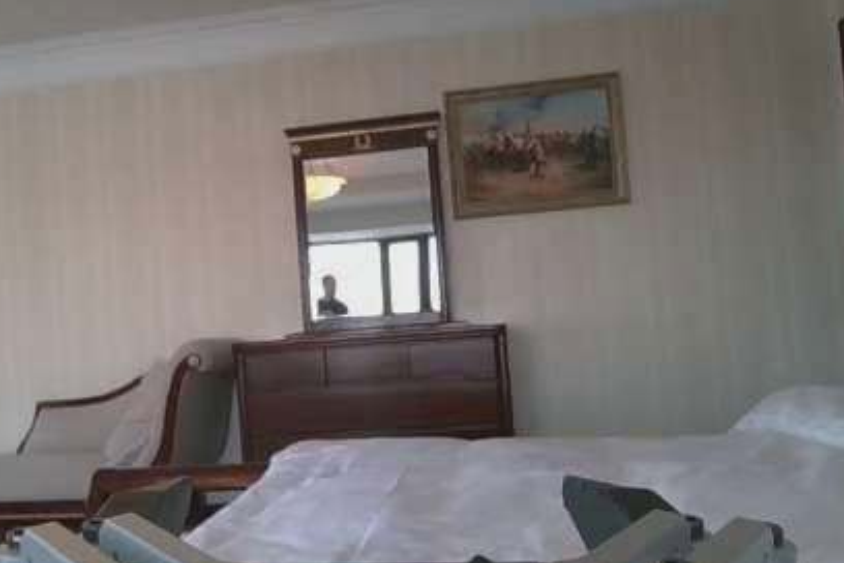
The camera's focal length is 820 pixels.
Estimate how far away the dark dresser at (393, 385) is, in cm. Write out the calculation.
Real size ≈ 112.0 cm
Endpoints: (238, 402), (507, 374)
Apparent size = √((507 - 238)² + (402 - 374)²) = 270 px
Distance from the camera = focal length × real size / apparent size = 820 × 112.0 / 270 = 340.1 cm
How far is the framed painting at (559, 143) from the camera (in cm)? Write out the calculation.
Real size ≈ 77.2 cm
Endpoints: (450, 154), (623, 137)
Apparent size = √((623 - 450)² + (154 - 137)²) = 174 px
Distance from the camera = focal length × real size / apparent size = 820 × 77.2 / 174 = 363.8 cm
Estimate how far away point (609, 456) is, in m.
1.497
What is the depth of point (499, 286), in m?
3.729
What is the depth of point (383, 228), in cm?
379.1
